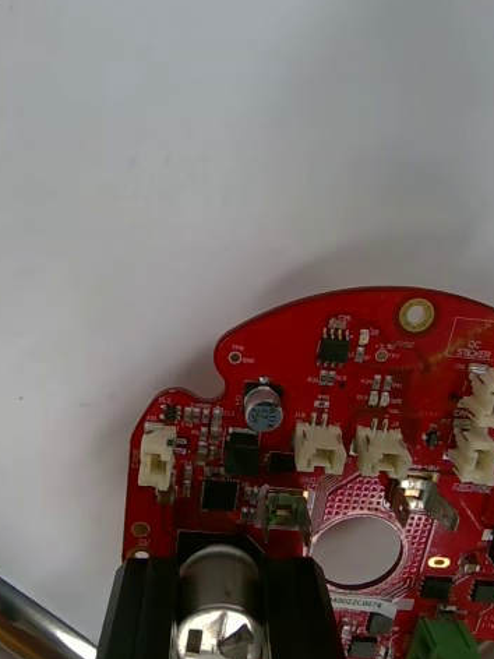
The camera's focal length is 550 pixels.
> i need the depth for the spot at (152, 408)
About 4.2 in from the camera.
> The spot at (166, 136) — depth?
About 4.1 in from the camera.
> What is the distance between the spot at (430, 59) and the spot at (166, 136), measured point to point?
2.1 in or so.
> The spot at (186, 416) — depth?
It's 4.3 in away.
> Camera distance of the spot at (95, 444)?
Depth: 4.8 in.
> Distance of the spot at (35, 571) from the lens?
5.1 in from the camera.
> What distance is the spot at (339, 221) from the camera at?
Approximately 4.5 in.
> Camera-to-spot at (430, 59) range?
Close to 4.2 in.
